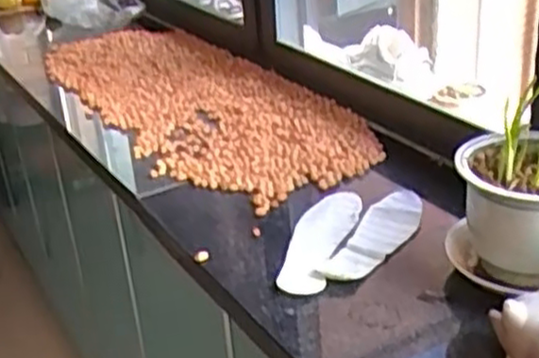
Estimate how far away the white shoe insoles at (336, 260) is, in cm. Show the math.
Endpoints: (287, 293), (406, 189)
True size ≈ 18.7 cm
Apparent size = √((406 - 287)² + (293 - 189)²) = 158 px
Focal length ≈ 750 px
Depth = focal length · true size / apparent size = 750 · 18.7 / 158 = 88.8 cm
